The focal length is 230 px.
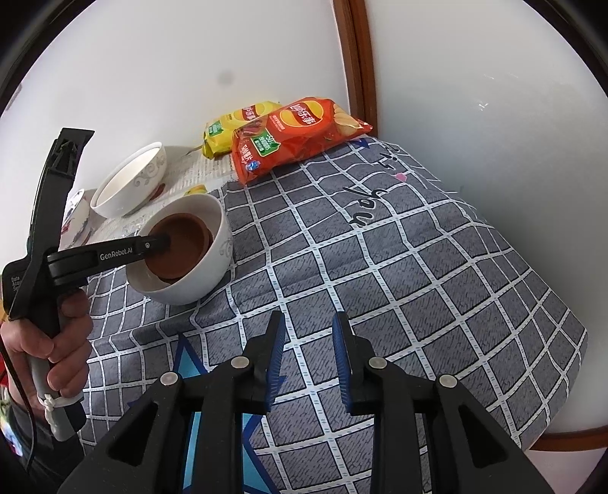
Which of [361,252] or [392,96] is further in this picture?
[392,96]

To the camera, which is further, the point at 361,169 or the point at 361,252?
the point at 361,169

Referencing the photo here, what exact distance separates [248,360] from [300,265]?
0.133 meters

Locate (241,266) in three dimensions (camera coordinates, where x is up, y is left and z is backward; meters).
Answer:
(-0.008, 0.068, -0.232)

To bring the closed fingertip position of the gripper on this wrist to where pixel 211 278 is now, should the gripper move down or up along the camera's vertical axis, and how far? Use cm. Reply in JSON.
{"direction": "up", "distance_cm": 2.0}

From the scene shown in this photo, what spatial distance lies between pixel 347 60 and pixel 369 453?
65.5 centimetres

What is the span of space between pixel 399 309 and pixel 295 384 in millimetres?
102

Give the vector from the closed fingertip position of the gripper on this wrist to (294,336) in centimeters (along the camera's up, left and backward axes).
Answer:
(-2.5, 1.3, -5.1)

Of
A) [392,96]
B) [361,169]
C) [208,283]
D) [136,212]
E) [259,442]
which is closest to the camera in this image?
[259,442]

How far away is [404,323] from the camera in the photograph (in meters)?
0.171

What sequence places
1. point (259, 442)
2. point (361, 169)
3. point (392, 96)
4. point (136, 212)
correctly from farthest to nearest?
point (392, 96) > point (136, 212) > point (361, 169) > point (259, 442)

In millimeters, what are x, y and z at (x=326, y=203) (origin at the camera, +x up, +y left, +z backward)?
(62, -20, -255)

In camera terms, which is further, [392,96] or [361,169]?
[392,96]

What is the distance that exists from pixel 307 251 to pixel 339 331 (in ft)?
0.382

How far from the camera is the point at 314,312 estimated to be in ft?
0.623

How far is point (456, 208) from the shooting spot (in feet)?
0.721

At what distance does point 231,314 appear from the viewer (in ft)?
0.647

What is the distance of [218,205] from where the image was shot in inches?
8.29

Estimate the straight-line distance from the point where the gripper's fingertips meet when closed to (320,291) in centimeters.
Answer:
7.2

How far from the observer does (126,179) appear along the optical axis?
0.395 metres

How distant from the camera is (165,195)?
14.05 inches

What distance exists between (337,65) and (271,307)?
55.2 centimetres

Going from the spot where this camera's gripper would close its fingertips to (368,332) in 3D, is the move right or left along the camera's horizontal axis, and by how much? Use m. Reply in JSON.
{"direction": "right", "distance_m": 0.045}

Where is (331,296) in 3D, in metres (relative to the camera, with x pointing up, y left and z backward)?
(-0.032, -0.019, -0.195)

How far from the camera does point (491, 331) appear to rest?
5.59 inches

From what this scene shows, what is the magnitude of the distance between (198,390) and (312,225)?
0.656ft

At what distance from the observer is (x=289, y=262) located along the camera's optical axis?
0.204 metres
